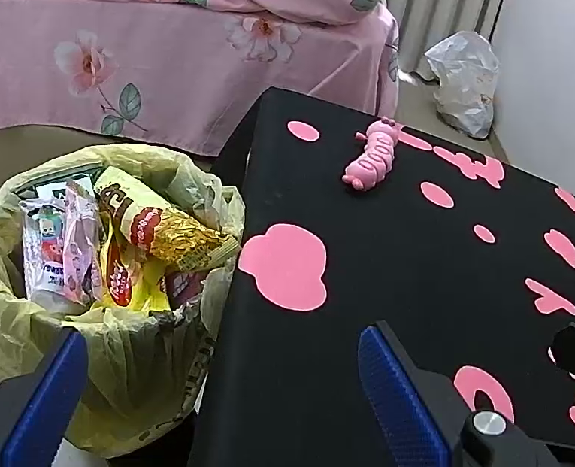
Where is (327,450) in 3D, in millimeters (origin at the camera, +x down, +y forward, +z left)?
(117, 231, -25)

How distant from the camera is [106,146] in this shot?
1.372 ft

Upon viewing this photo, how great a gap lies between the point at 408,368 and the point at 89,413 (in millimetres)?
294

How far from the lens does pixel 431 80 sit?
2.329 metres

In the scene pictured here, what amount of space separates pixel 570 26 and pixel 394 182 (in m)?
1.395

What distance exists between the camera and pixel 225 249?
0.335 meters

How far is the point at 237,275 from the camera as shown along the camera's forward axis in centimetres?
31.6

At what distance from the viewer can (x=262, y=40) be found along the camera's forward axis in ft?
2.118

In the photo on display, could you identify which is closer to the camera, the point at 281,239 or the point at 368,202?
the point at 281,239

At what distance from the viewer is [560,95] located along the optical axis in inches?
53.60

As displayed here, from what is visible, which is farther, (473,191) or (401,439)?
(473,191)

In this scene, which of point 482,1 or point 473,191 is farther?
point 482,1

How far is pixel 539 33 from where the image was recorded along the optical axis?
156.6 cm

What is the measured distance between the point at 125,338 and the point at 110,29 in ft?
1.910

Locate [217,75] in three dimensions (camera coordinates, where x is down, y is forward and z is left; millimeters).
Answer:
(-248, 689, 105)

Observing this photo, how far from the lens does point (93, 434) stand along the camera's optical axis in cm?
31.6

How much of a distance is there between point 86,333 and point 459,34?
6.867ft

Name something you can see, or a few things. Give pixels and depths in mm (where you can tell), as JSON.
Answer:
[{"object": "pink caterpillar toy", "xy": [371, 157], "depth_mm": 457}, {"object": "yellow bag", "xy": [46, 332]}, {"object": "white plastic bag", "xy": [465, 77], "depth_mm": 1803}]
